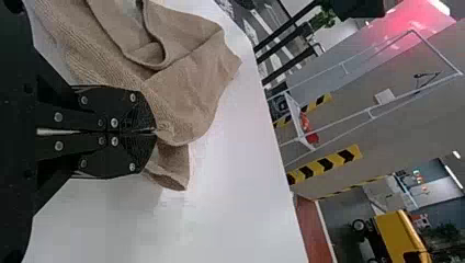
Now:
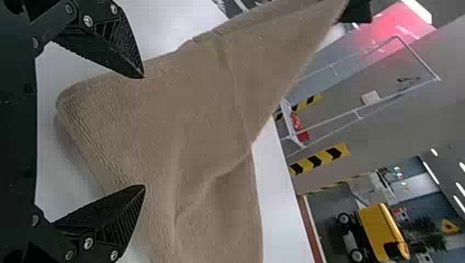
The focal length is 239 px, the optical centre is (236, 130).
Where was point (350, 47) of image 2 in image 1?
[362, 44]
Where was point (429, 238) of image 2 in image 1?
[454, 246]
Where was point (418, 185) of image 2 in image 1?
[440, 190]
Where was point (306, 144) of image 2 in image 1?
[316, 146]
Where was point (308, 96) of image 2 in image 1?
[318, 97]
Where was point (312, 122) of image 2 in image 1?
[321, 123]
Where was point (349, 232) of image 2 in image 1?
[365, 240]
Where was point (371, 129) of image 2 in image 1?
[385, 130]
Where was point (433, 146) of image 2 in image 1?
[456, 148]
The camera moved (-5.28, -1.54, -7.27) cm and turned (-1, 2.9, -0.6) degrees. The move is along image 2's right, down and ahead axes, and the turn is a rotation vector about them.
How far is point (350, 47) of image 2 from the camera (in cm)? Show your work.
Same point in image 1: (362, 44)
Lens distortion: small
Without the rotation = (362, 44) rotated by (1, -2.9, 0.6) degrees = (349, 43)
Shift in y = 43 − 47 = -4 px, too small to triangulate
Depth ≈ 251.6 cm
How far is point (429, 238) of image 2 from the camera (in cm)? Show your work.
Same point in image 1: (454, 246)
Lens distortion: small
Without the rotation = (454, 246) rotated by (1, -2.9, 0.6) degrees = (430, 238)
Shift in x = 430 − 429 = 1 px, too small to triangulate
Depth ≈ 1133.1 cm
